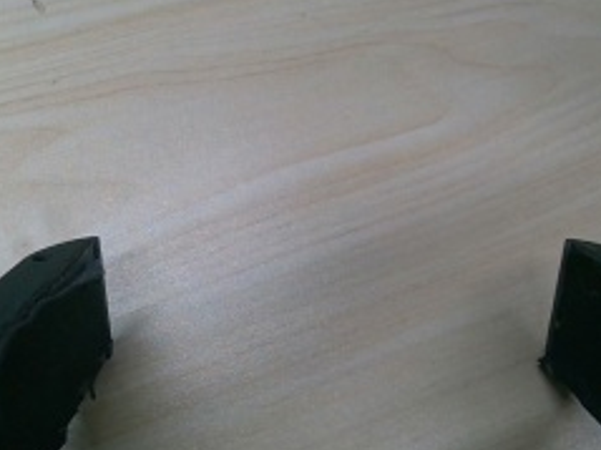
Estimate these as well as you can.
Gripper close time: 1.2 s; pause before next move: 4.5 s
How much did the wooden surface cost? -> Can't tell from the photo.
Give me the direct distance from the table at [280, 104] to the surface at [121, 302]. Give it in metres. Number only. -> 0.061
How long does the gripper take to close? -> The gripper takes 1.2 s to close.
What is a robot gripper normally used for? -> It is normally used for grasping and holding objects.
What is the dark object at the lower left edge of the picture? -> It looks like one of the black fingers of the gripper.
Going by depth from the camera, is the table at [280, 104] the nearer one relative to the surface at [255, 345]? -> nope
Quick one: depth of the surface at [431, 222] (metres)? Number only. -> 0.119
